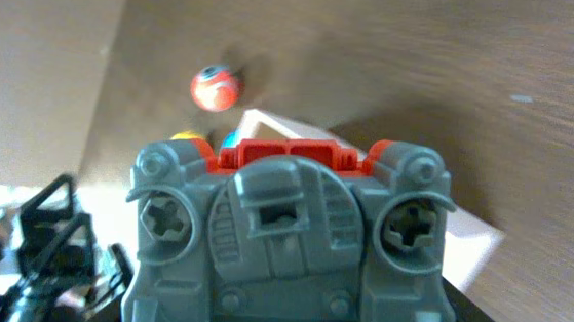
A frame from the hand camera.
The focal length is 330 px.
[request] what is distance of the point at 302,227 to the camera
Report lengths in mm.
[reply] 66mm.
[request] Camera-to-point at 38,241 range, in mm?
[reply] 394mm.
[request] What is the distance between the camera and the point at 479,79, in mm?
[reply] 261mm.
[request] Guess how far the point at 260,3 is from the lens. Report lengths in mm.
[reply] 451mm.
[request] What is the distance between the camera and the point at 460,207, in mm?
[reply] 258mm.
[request] What's the range from the camera to the point at 457,176, in mm?
[reply] 263mm.
[request] does the point at 61,305 sit further than 900mm away from the lens
Return a boolean.
[reply] False
